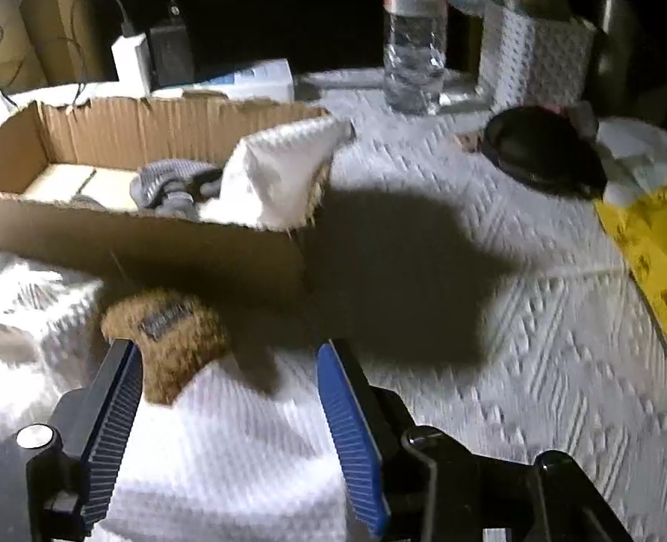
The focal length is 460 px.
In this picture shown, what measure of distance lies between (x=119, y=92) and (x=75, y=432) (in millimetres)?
488

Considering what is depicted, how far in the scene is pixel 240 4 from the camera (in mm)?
597

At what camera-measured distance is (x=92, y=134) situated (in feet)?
1.073

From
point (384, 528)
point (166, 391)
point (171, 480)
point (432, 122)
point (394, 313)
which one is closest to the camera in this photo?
point (384, 528)

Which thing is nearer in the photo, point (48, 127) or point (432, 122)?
point (48, 127)

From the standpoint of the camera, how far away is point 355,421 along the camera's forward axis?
9.2 centimetres

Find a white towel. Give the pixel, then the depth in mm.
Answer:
(275, 173), 247 mm

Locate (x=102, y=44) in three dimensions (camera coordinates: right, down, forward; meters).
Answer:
(-0.329, -0.336, 0.555)

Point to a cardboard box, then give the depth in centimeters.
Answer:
[115, 233], 22.7 centimeters

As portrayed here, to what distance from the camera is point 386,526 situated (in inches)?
2.81

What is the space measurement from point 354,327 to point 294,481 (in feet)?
0.368

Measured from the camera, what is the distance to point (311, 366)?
239 millimetres

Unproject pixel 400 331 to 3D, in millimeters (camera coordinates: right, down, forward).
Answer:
(39, 34, 258)

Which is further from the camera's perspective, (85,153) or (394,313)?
(85,153)

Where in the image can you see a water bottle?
(415, 1)

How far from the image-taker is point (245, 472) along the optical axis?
0.524 ft

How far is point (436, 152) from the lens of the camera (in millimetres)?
390

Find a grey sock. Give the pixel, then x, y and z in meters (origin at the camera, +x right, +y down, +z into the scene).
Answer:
(168, 186), at (-0.111, -0.057, 0.292)

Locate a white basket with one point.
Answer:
(531, 51)

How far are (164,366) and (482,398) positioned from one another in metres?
0.161

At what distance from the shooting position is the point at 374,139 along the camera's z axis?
1.315ft

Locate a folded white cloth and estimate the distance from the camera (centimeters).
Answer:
[243, 480], 15.6 centimeters

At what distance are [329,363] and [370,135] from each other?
327mm
